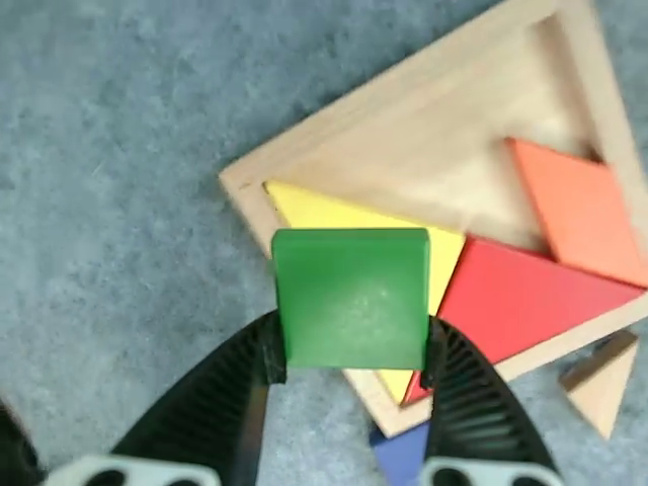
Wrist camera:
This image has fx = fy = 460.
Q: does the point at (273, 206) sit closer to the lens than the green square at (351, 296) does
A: No
